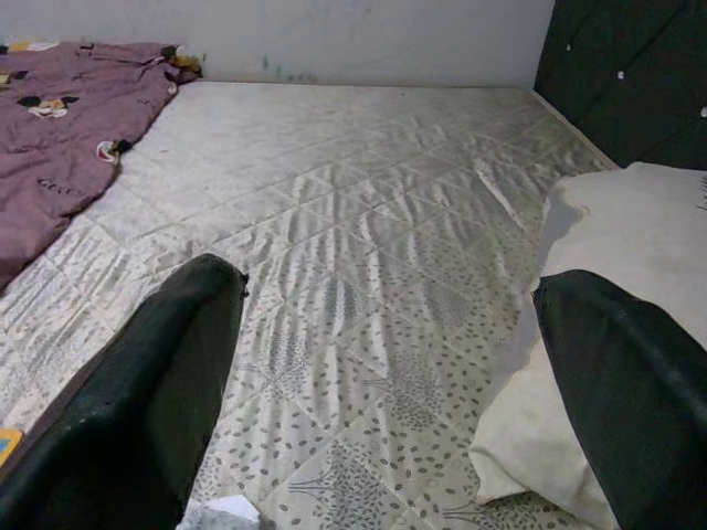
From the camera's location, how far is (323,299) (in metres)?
0.646

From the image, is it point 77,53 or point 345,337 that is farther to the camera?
point 77,53

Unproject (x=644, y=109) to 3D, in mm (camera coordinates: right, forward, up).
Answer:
(606, 929, 319)

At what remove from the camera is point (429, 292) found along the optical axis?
0.667 meters

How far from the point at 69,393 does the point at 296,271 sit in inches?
25.12

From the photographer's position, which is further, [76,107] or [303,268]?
[76,107]

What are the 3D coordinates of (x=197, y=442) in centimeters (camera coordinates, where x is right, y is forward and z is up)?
(-2.7, 7.9, -3.1)

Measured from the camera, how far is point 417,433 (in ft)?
1.595

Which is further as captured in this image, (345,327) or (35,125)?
(35,125)

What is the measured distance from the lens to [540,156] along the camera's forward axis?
3.434ft

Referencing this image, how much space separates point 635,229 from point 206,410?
1.926 feet

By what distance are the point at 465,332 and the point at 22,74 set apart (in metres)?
1.344

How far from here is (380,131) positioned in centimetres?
112.8

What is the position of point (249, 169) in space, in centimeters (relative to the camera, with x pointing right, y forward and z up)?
(-21.7, 94.9, 19.8)

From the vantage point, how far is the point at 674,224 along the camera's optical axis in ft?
1.729

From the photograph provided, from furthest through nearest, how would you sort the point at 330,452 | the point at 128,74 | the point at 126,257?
the point at 128,74 → the point at 126,257 → the point at 330,452

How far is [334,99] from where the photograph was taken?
1.294 metres

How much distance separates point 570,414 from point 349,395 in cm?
44.8

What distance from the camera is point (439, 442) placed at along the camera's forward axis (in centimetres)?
47.9

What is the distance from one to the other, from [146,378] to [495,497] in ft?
1.460

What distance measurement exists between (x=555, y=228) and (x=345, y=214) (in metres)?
0.355

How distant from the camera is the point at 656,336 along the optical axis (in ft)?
0.231

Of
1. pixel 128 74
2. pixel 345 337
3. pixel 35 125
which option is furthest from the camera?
pixel 128 74
